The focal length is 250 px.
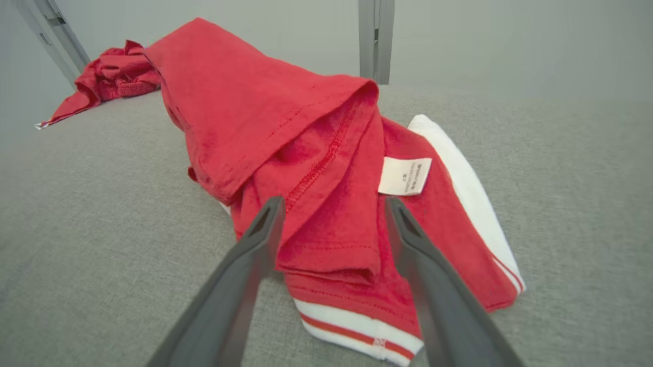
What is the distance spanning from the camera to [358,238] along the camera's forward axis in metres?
0.136

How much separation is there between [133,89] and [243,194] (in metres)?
0.423

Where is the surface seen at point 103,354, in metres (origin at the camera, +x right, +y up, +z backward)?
(-0.129, -0.099, -0.138)

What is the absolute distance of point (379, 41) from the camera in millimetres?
586

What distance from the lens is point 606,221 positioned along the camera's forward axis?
15.6 cm

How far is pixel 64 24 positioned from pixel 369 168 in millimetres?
1197

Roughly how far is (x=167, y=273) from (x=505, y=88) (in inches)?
28.34

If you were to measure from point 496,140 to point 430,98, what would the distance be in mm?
110

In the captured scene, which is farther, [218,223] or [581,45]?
[581,45]

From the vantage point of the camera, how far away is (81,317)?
15.4 centimetres

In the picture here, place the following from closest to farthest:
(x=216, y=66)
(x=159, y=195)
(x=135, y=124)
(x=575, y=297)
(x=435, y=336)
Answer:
(x=435, y=336), (x=575, y=297), (x=216, y=66), (x=159, y=195), (x=135, y=124)

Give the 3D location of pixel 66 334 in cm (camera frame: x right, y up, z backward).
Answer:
(-16.4, -9.5, -14.8)

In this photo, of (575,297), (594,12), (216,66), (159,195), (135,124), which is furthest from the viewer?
(594,12)

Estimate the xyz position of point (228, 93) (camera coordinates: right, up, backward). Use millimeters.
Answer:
(-67, 62, -172)

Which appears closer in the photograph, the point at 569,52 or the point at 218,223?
the point at 218,223

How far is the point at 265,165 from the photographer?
14.9 centimetres

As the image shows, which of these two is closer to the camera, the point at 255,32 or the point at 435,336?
the point at 435,336

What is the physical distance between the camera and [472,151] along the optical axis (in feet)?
0.715

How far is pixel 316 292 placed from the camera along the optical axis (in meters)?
0.125

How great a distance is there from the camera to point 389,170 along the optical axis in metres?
0.165

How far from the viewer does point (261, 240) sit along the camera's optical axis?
8.2 centimetres

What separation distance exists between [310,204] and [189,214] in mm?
120

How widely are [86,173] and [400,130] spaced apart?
320mm
